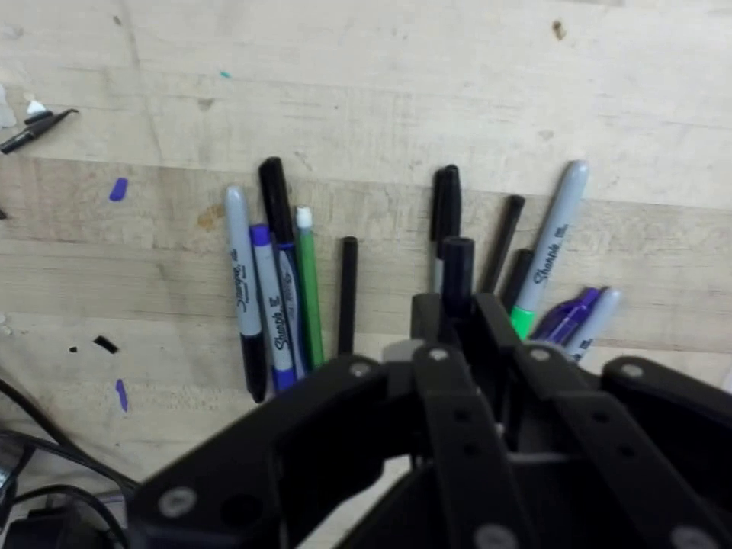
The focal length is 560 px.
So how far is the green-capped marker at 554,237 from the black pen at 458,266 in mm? 152
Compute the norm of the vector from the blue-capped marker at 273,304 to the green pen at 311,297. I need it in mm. 21
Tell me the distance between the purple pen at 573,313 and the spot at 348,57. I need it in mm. 189
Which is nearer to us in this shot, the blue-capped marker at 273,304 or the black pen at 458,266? black pen
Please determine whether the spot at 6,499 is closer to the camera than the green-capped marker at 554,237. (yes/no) No
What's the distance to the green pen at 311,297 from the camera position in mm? 313
